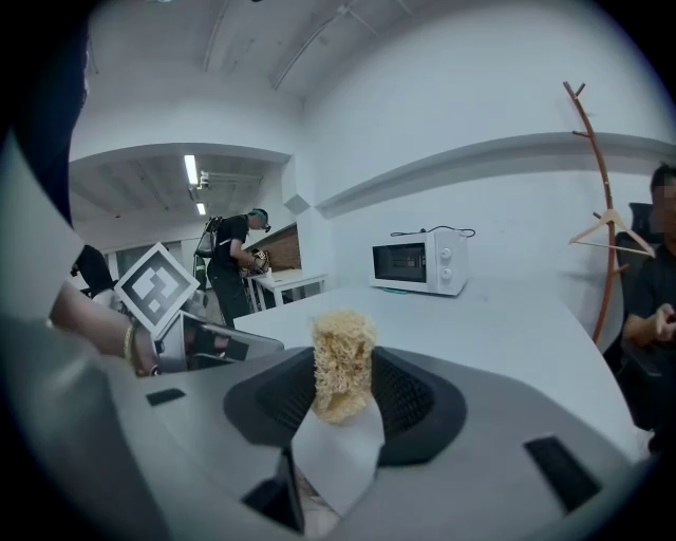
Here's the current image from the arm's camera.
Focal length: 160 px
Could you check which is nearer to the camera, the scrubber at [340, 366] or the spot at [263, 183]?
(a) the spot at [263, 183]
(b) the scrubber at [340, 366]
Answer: b
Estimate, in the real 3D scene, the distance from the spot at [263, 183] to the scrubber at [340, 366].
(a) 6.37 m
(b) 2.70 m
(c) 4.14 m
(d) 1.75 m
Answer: c
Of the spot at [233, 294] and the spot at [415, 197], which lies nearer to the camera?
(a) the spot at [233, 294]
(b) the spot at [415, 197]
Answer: b
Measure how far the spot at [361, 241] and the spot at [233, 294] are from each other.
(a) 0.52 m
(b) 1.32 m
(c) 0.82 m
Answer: b
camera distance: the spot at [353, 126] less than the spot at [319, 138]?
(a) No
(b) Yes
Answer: b
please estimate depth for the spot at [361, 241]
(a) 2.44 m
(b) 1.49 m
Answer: b
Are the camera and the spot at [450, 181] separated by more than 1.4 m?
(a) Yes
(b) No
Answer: b
